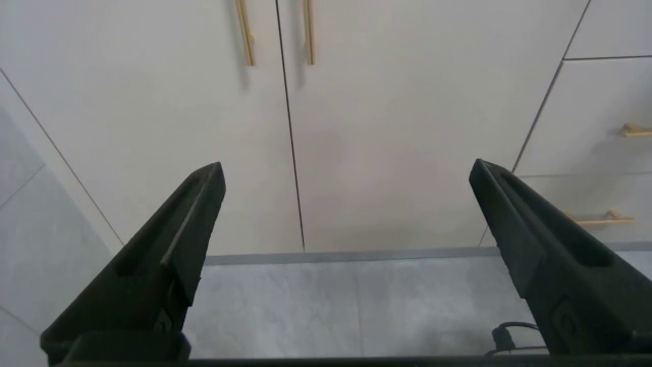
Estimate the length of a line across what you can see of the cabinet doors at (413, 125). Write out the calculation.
True size: about 37.0 cm
Endpoints: (292, 125), (530, 125)
Size in pixels = 530 - 292 = 238 px
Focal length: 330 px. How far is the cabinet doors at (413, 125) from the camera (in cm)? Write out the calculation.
Depth = focal length * true size / size in pixels = 330 * 37.0 / 238 = 51.3 cm
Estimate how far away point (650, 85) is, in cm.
48.0
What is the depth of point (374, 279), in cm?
78.1
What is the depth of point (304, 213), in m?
0.630
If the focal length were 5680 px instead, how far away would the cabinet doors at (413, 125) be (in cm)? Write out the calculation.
Depth = focal length * true size / size in pixels = 5680 * 37.0 / 238 = 883.0 cm
